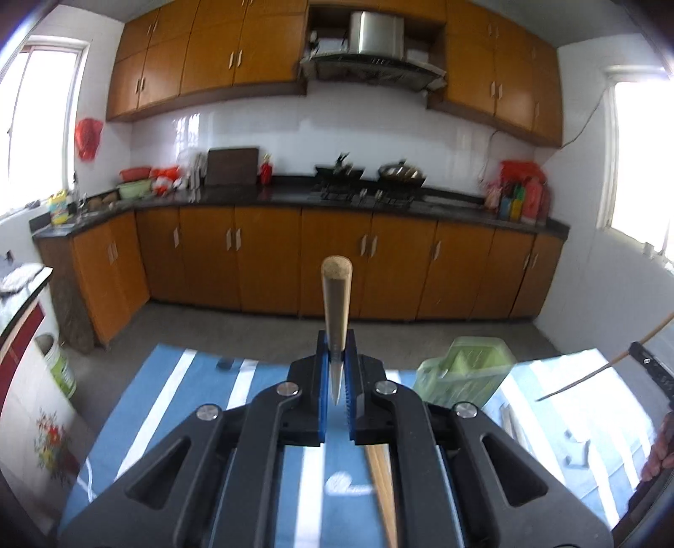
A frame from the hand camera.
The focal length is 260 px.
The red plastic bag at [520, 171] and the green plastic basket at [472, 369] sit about 197 cm from each other.
